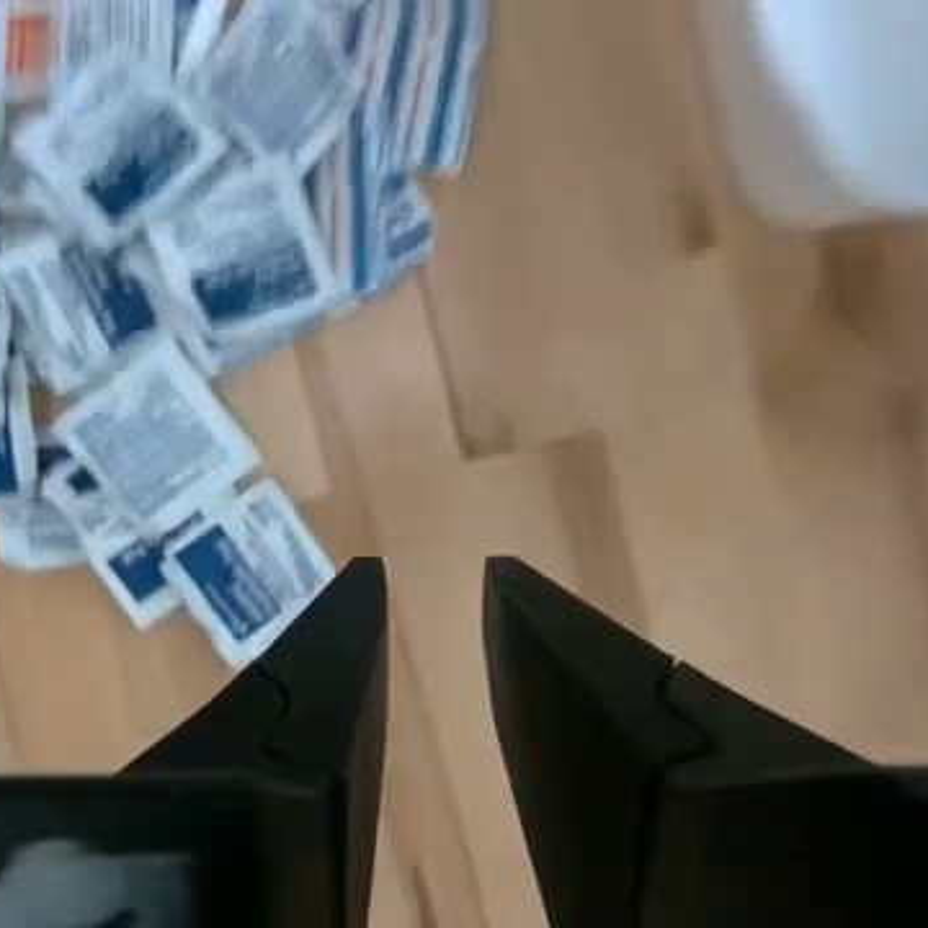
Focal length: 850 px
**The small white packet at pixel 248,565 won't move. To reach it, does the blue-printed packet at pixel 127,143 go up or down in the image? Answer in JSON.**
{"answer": "down"}

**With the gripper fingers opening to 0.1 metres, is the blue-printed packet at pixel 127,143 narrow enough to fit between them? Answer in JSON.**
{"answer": true}

